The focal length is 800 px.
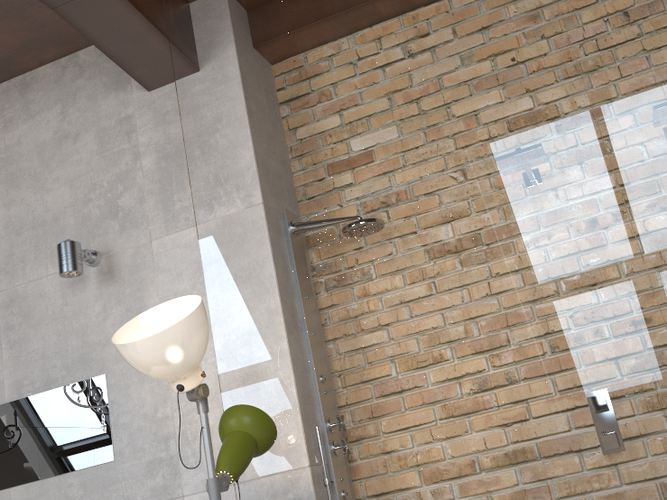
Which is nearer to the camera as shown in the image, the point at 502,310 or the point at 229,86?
the point at 502,310

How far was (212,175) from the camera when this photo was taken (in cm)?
290

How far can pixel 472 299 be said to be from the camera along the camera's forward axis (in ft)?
8.02

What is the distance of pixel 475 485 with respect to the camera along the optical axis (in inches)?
91.6

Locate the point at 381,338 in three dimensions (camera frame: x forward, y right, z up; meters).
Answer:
(2.53, 0.15, -0.28)

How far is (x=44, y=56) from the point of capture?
13.5 feet

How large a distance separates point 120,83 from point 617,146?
2545 mm

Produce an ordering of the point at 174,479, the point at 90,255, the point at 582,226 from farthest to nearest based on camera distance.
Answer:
the point at 90,255 → the point at 174,479 → the point at 582,226

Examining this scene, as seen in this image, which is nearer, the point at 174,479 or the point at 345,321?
the point at 345,321

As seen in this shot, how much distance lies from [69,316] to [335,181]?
1.72 meters

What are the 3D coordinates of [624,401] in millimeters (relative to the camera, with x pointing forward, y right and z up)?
(2220, 813, -423)

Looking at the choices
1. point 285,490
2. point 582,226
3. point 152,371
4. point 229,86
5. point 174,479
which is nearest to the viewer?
point 152,371

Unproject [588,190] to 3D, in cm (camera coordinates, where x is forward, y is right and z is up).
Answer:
(238, 77, 18)

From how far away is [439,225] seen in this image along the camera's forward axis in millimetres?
2536

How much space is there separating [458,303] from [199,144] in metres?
1.15

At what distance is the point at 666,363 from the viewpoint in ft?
7.22

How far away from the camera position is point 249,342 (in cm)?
270

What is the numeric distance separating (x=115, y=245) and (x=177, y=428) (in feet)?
3.00

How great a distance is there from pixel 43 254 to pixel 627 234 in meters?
2.77

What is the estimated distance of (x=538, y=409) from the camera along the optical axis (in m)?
2.30

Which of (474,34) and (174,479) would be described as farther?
(174,479)

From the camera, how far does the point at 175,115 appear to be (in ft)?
12.5

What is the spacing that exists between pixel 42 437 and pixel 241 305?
4.96 feet
